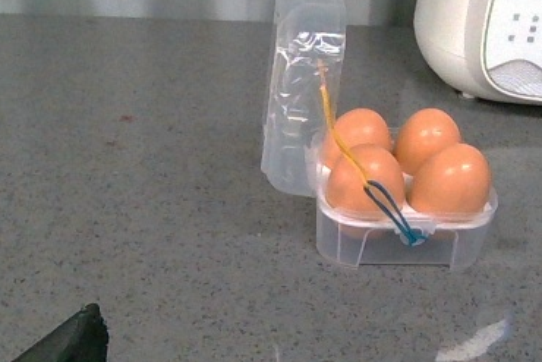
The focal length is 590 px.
**Question:** Tell me whether the egg located at (431, 129) sits left of the fingers.
**Answer:** No.

**Question:** So if I just push forward from here, do I pass within 28 mm of the lid located at (311, 8)?
**Answer:** Yes.

**Question:** Forward gap along the tool axis between gripper tips and the egg located at (431, 129)? Tell me briefly.
**Answer:** The egg located at (431, 129): 245 mm.

**Question:** What is the depth gap between the gripper fingertips and the lid located at (311, 8), along the approach direction only? Tell me briefly.
**Answer:** It's 201 mm.

